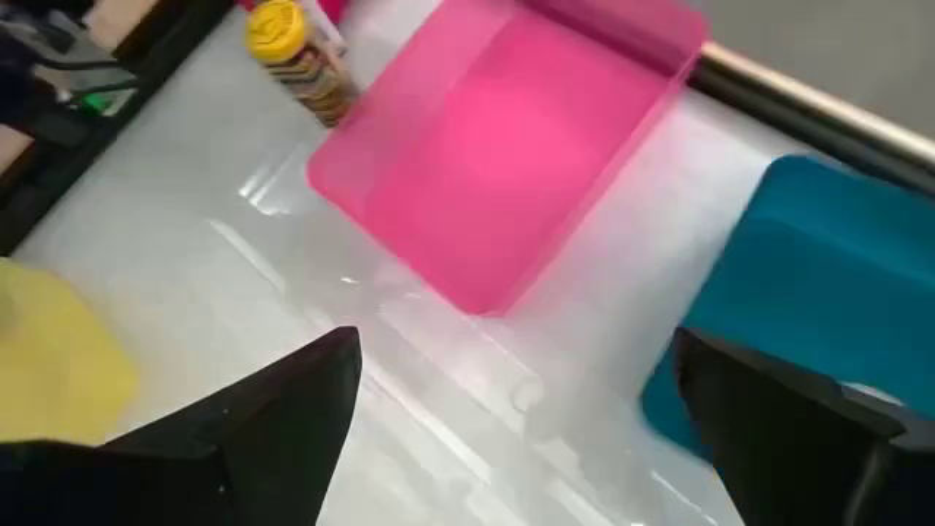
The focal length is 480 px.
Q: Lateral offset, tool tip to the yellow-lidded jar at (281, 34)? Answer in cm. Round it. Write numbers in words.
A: Fifteen centimetres left
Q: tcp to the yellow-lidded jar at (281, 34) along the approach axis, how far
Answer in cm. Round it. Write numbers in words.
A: Twenty-eight centimetres
